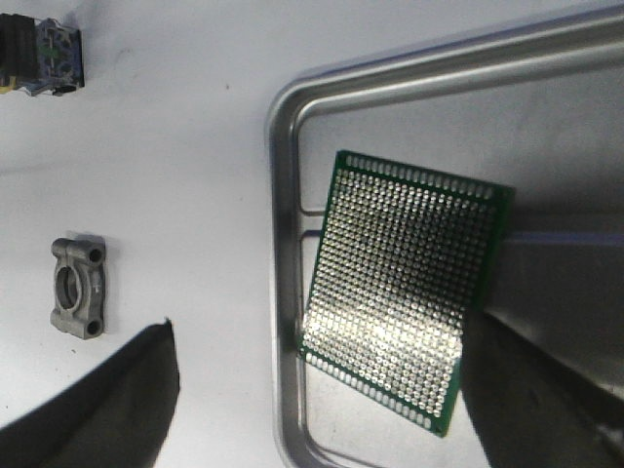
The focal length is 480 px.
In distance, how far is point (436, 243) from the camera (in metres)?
0.147

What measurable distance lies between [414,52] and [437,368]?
0.318 feet

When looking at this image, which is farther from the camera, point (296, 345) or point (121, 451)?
point (296, 345)

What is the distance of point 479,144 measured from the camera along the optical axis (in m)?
0.139

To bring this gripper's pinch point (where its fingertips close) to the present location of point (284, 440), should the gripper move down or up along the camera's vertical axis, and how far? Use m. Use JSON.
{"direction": "down", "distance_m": 0.050}

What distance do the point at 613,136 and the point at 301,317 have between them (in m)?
0.115

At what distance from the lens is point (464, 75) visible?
5.54 inches

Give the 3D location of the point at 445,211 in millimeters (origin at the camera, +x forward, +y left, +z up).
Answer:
(145, -41, 4)

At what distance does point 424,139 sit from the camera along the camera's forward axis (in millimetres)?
149

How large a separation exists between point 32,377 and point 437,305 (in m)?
0.301

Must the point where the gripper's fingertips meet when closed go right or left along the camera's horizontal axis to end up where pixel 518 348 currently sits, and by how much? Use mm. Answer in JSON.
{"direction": "right", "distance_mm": 37}

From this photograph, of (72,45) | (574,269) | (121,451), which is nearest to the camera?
(121,451)

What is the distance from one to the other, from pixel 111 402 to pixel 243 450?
0.143m

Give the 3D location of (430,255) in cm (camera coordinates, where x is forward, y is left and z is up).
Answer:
(14.9, -3.8, -1.0)

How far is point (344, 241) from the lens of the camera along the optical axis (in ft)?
0.548

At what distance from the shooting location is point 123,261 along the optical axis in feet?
0.841

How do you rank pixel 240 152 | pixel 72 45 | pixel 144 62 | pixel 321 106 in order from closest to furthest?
1. pixel 321 106
2. pixel 240 152
3. pixel 144 62
4. pixel 72 45

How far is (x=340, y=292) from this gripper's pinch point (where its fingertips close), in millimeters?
54

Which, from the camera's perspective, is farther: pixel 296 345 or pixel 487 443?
pixel 296 345

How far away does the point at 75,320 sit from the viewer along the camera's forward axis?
0.874ft

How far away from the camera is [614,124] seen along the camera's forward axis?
0.120m

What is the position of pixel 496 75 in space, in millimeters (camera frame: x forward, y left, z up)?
(135, -53, 41)

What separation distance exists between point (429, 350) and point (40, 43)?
0.242 metres

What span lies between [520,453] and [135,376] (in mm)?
73

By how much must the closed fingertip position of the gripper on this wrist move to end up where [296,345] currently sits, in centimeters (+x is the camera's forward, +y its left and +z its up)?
(6.7, 0.8, -1.5)

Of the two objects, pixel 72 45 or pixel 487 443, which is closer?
pixel 487 443

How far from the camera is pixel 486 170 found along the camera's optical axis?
0.139m
